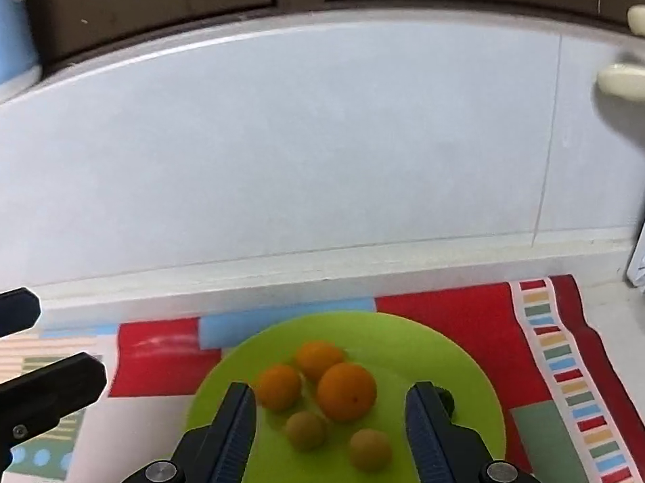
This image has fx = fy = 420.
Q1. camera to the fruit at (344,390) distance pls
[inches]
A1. 10.5 in.

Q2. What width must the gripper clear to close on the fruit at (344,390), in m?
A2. 0.040 m.

